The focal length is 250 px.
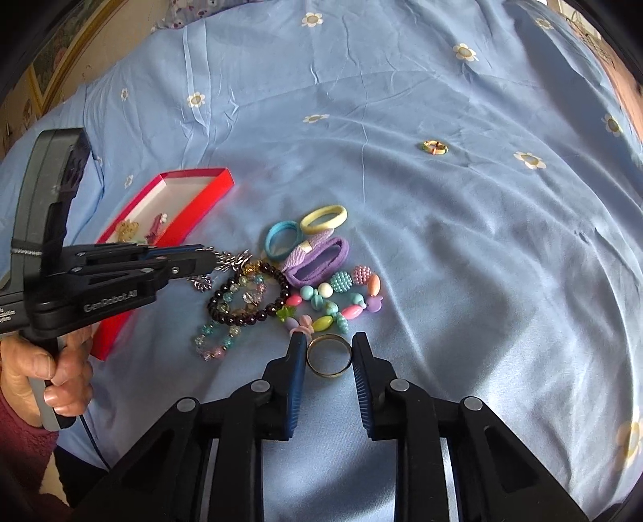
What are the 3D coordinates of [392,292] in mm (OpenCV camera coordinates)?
(40, 11, 147)

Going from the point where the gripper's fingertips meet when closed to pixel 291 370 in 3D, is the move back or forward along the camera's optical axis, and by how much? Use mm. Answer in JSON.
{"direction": "back", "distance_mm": 41}

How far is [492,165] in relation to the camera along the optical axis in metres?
0.192

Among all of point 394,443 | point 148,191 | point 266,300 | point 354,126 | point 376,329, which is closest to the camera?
point 394,443

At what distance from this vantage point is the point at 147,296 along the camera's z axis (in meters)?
0.103

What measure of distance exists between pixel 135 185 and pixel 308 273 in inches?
24.95

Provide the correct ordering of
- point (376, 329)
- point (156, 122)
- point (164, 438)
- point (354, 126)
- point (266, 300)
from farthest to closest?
point (156, 122) > point (354, 126) > point (266, 300) > point (376, 329) > point (164, 438)

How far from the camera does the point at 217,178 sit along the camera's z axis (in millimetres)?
273

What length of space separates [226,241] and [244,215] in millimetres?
37

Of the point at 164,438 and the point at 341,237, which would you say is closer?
the point at 164,438

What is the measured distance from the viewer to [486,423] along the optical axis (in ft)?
0.173

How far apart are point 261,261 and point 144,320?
0.427ft

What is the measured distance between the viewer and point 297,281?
0.164m

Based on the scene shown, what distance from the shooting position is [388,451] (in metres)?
0.089

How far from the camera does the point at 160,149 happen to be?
1.554 feet

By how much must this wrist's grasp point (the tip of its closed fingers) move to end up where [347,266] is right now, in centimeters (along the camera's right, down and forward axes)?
(1.3, -4.2, 3.7)

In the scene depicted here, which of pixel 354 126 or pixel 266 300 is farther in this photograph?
pixel 354 126

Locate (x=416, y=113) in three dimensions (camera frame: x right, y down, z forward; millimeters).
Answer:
(136, -246, 300)

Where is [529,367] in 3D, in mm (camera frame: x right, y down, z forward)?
(108, 49, 91)

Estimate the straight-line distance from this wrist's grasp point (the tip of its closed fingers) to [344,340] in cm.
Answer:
0.9

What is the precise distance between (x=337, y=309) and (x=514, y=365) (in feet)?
0.351

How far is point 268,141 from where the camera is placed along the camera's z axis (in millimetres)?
337

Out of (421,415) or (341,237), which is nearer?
(421,415)

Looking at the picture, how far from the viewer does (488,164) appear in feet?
0.637

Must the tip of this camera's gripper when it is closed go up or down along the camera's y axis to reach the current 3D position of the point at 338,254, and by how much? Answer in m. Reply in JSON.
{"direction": "up", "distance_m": 0.050}

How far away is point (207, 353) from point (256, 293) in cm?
5.7

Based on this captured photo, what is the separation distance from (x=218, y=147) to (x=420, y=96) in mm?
377
